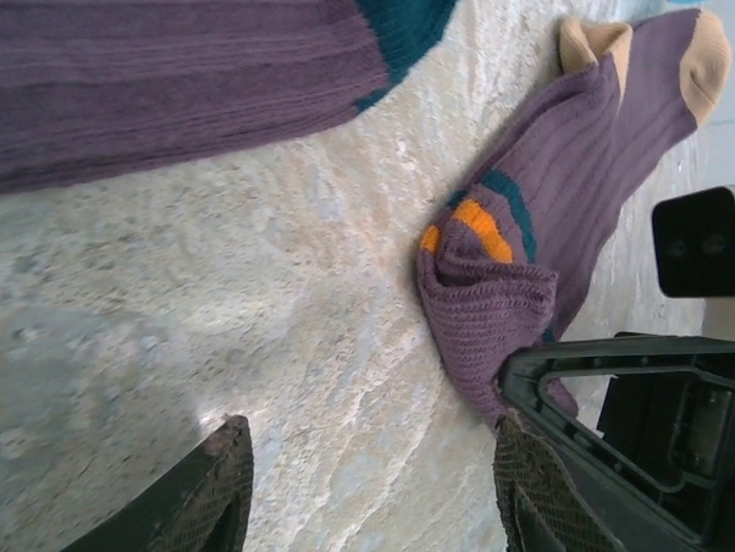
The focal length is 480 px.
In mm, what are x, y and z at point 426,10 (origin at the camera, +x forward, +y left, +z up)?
(103, -13, 57)

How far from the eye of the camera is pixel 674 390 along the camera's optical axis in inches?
6.36

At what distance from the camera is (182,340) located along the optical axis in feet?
0.322

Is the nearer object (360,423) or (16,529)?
(16,529)

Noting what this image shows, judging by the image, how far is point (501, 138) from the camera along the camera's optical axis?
17.8 centimetres

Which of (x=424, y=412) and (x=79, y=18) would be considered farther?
(x=424, y=412)

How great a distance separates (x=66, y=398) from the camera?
0.275ft

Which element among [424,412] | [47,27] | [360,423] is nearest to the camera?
[47,27]

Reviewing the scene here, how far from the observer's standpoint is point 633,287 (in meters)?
0.312

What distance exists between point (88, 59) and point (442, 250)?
102 millimetres

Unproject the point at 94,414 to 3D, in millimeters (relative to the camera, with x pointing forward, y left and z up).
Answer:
(87, 50, -25)

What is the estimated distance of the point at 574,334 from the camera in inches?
9.69

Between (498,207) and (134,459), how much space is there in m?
0.125

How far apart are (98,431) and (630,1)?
0.332 metres

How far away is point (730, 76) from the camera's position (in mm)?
473

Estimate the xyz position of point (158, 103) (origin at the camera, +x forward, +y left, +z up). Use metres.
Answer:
(0.079, 0.035, 0.029)

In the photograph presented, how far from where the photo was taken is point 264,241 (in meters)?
0.110

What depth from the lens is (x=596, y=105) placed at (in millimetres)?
196

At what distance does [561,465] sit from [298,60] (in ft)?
0.284

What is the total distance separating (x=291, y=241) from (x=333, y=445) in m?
0.057

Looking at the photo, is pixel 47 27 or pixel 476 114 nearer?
pixel 47 27

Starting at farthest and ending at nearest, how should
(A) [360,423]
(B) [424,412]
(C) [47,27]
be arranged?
(B) [424,412] → (A) [360,423] → (C) [47,27]
